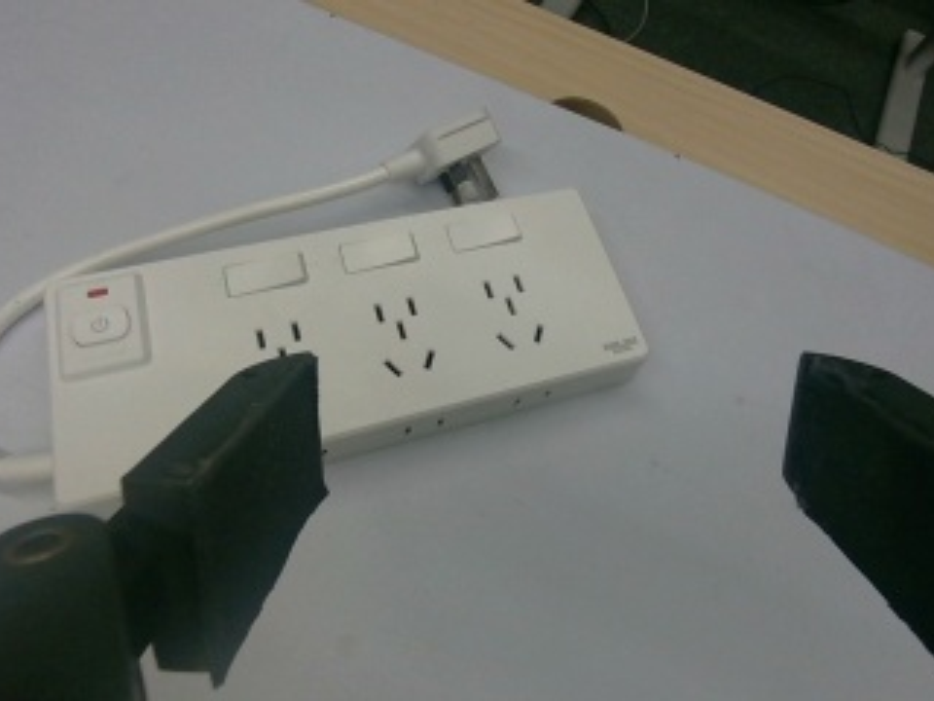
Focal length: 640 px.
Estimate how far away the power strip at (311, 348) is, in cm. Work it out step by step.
Real size ~ 21.0 cm
Endpoints: (53, 395), (622, 292)
Size in pixels = sqrt((622 - 53)**2 + (395 - 292)**2) = 578 px
Depth = focal length * real size / size in pixels = 640 * 21.0 / 578 = 23.3 cm
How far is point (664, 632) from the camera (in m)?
0.231
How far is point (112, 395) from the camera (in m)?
0.214
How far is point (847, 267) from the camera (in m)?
0.315
